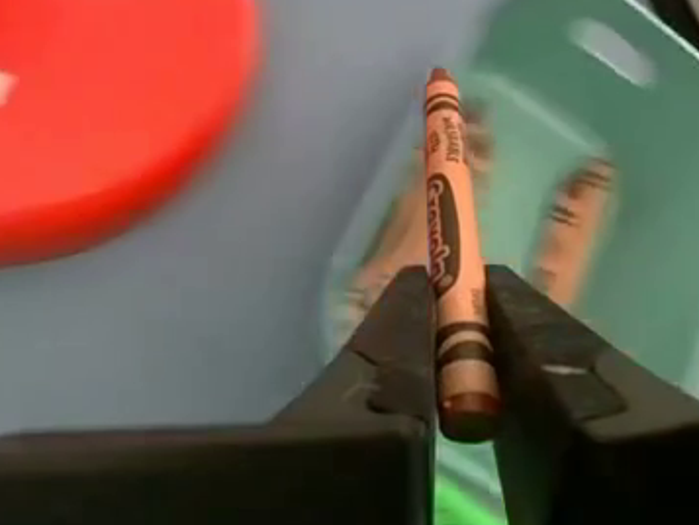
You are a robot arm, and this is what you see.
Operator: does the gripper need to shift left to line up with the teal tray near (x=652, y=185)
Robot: No
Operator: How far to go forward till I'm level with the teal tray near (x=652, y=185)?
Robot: 14 cm
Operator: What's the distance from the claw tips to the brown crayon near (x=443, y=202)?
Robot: 2 cm
